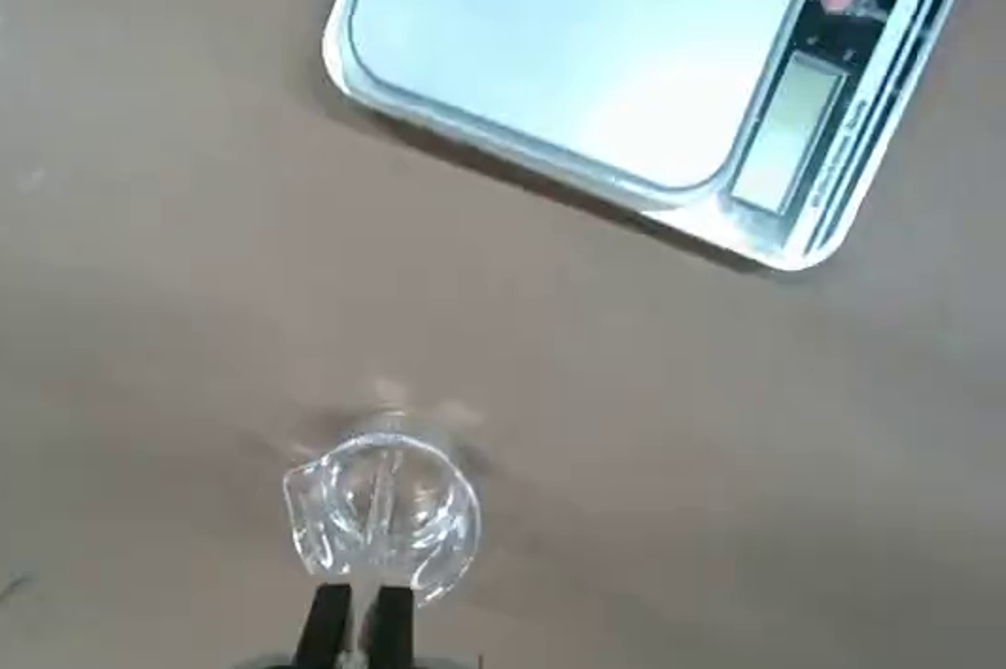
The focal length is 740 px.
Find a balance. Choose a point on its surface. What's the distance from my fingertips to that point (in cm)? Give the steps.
Where the fingertips would meet: at (367, 626), depth: about 15.6 cm
Balance: at (715, 76), depth: about 24.9 cm
Ahead = object depth - fingertip depth = 24.9 - 15.6 = 9.3 cm
Right of the fingertips: about 11.4 cm
Down from the fingertips: about -15.7 cm
Total distance = sqrt(ahead^2 + right^2 + down^2) = sqrt(9.3^2 + 11.4^2 + (-15.7)^2) = 21.5 cm
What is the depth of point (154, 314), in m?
0.298
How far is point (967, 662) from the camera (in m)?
0.307
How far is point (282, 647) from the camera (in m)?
0.314
